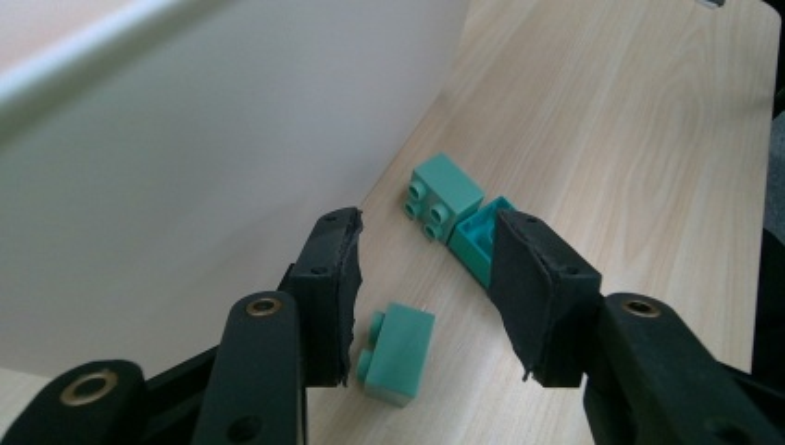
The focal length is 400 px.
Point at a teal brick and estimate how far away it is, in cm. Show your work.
Pixel: (391, 366)
Opposite edges: (375, 347), (424, 362)
Apparent size = √((424 − 375)² + (362 − 347)²) = 51 px
Real size ≈ 1.9 cm
Distance = focal length × real size ÷ apparent size = 400 × 1.9 ÷ 51 = 14.9 cm
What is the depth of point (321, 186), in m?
0.151
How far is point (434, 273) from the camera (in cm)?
19.9
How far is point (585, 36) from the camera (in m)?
0.314
